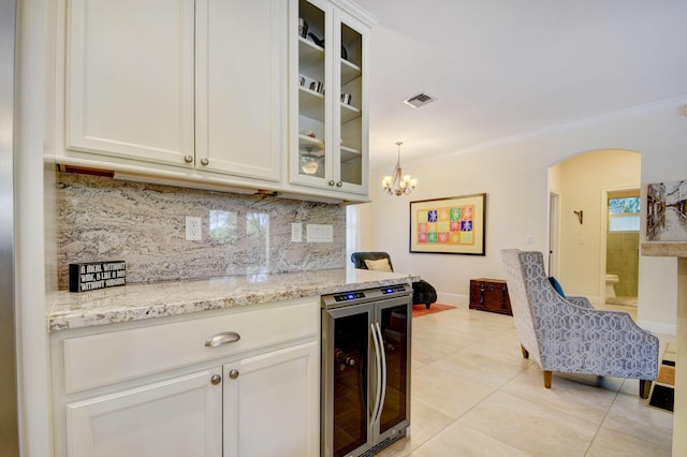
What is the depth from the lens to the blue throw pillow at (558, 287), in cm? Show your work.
Edge pixels: (549, 276), (565, 298)
True span across the view ≈ 22.7 cm
Span in the image = √((565 - 549)² + (298 - 276)²) = 27 px
Focal length ≈ 300 px
Depth = focal length × true span / span in the image = 300 × 22.7 / 27 = 252.2 cm
